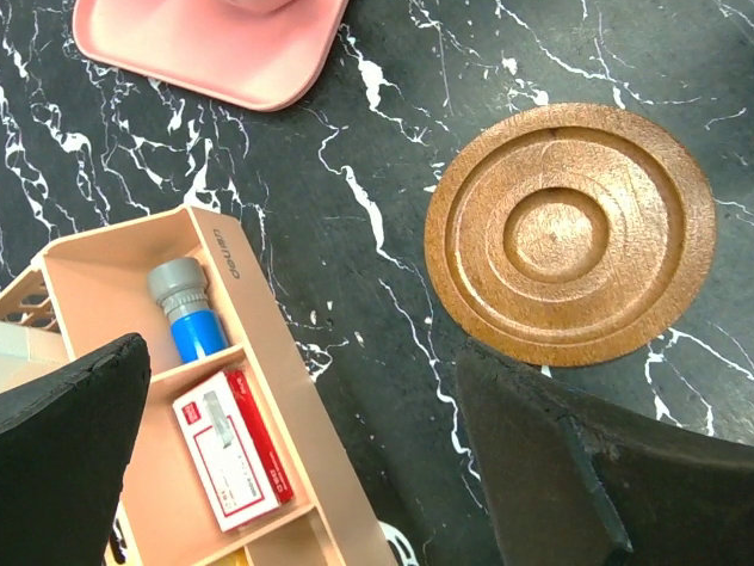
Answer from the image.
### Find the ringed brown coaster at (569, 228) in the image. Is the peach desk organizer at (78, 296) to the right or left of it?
Left

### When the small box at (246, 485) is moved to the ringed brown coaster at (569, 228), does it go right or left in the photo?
Right

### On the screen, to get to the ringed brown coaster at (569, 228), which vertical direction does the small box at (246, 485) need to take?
Up

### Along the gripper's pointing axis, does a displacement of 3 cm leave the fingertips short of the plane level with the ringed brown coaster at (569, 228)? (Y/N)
Y

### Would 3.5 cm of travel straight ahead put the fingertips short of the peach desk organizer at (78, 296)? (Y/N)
Y

